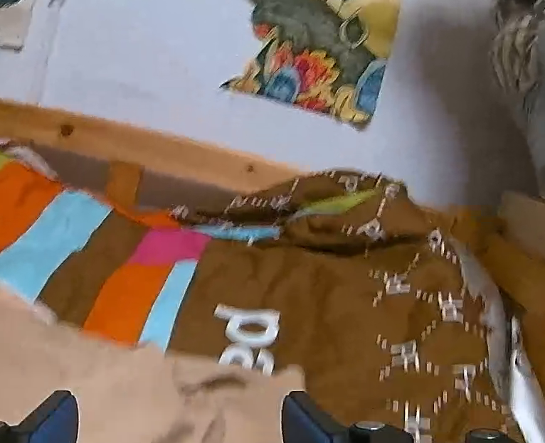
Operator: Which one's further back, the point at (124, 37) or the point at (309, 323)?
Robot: the point at (124, 37)
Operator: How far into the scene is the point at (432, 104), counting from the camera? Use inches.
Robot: 31.7 inches
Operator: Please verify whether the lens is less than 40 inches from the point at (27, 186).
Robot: yep
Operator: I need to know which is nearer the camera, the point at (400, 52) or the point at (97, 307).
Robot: the point at (97, 307)
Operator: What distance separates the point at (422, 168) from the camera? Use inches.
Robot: 32.4 inches
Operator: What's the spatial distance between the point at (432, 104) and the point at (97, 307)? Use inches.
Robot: 23.0 inches
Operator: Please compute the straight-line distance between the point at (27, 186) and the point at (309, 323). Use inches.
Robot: 17.3 inches
